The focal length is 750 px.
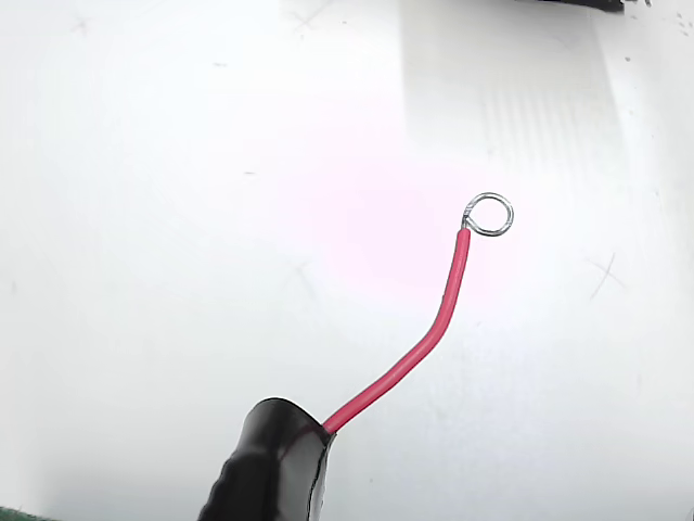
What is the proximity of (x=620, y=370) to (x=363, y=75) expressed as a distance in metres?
0.150

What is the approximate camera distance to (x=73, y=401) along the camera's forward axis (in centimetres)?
23.1

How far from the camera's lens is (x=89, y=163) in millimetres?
271

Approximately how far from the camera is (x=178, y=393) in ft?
0.766

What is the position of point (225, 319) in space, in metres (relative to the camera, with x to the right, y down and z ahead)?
(-0.047, 0.019, 0.244)

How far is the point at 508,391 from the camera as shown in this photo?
0.237 metres

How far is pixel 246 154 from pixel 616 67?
0.161 meters

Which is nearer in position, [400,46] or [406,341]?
[406,341]

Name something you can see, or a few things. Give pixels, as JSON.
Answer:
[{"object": "black sleeve", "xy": [266, 467]}, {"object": "red wire", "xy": [424, 346]}, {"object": "ring terminal", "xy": [490, 214]}]

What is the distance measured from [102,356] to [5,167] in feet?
0.321

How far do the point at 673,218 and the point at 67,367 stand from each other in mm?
229

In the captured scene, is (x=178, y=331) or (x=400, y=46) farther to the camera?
(x=400, y=46)

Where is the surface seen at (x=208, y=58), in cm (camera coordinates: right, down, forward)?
(-6.6, -8.5, 29.3)

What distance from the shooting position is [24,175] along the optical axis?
0.269m

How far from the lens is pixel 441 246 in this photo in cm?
25.7

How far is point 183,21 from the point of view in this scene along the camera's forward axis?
30.4cm

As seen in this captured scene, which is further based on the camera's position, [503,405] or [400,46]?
[400,46]

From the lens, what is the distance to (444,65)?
0.961 feet
